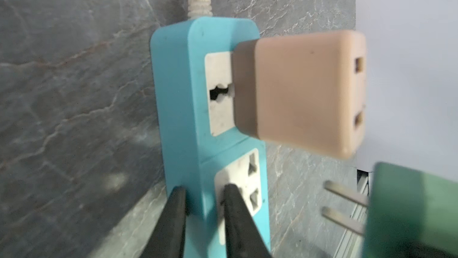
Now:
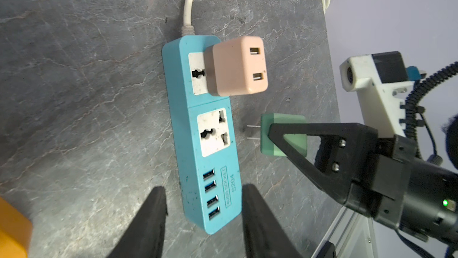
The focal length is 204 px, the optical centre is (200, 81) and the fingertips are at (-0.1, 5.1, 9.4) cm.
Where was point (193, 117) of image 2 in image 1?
[208, 181]
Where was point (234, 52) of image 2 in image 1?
[322, 66]
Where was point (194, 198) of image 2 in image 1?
out of view
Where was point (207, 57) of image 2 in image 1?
[238, 61]
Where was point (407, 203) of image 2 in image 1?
out of view
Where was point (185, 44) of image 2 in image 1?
[199, 35]
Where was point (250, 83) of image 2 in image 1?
[348, 139]
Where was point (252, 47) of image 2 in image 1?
[356, 58]
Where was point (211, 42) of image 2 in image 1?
[246, 33]
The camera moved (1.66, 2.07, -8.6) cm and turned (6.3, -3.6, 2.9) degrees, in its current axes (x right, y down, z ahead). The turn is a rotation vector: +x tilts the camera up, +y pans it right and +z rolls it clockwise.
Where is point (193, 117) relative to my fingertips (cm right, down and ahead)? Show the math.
Same point in image 1: (208, 181)
Lens distortion: small
Without the rotation = (208, 181) rotated by (-6.3, 3.6, -2.9) degrees = (228, 210)
Shift in y = 210 - 117 = 93 px
Pixels from centre = 210 - 81 = 129 px
Depth = (focal length · move down - pixels from centre · move ahead) / shift = (204 · 2.07 - 129 · (-8.6)) / 93 = (422.28 - (-1109.4)) / 93 = 1531.68 / 93 = 16.5 cm
Right of the camera ≈ -0.5 cm
Down from the camera ≈ 2.7 cm
Offset = (right, down, depth) - fingertips = (-0.5, 2.7, 16.5) - (-0.1, 5.1, 9.4) = (-0.4, -2.4, 7.1) cm
Between the fingers? no
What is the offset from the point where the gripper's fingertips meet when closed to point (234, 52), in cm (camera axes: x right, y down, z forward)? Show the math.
Same point in image 1: (322, 66)
Lens distortion: small
Without the rotation = (322, 66) rotated by (-6.3, 3.6, -2.9) degrees = (339, 82)
Shift in x = 339 - 234 = 105 px
Pixels from centre = 339 - 200 = 139 px
Depth = (focal length · move right - pixels from centre · move ahead) / shift = (204 · 1.66 - 139 · (-8.6)) / 105 = (338.64 - (-1195.4)) / 105 = 1534.04 / 105 = 14.6 cm
Right of the camera ≈ 2.5 cm
Down from the camera ≈ -1.9 cm
Offset = (right, down, depth) - fingertips = (2.5, -1.9, 14.6) - (-0.1, 5.1, 9.4) = (2.6, -7.0, 5.2) cm
Between the fingers? no
